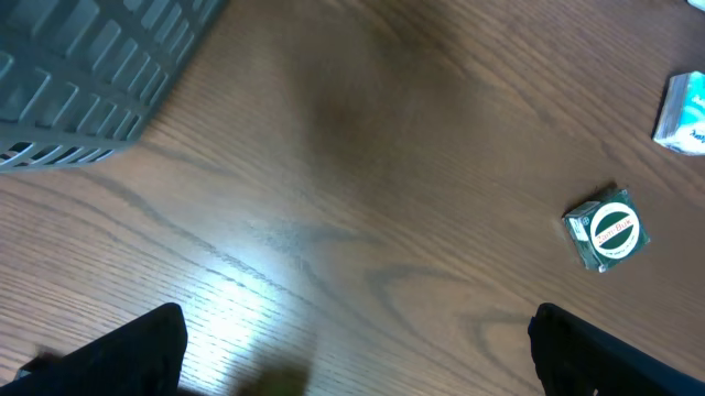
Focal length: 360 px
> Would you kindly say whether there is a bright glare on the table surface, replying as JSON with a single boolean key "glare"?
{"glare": true}
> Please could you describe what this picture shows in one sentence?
A wooden tabletop is seen from above with part of a slotted plastic basket at the upper left, a couple of small wrapped items on the right, and two dark gripper fingers at the bottom.
> Figure out the depth difference between point (565, 200) and the closer point (207, 289)
(Unit: centimeters) A rough figure will do. Number only.
5
> Distance, point (565, 200) to the green packet at pixel (605, 229) in centimeters? A rough figure will do. Number only.
4
> How far are point (554, 348) and point (326, 278) from each other in centimeters? A rough figure will do. Number only.
27
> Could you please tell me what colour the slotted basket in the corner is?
The slotted basket is grey.
> Find which of point (383, 68) and point (554, 348) lies farther from the camera.
point (383, 68)
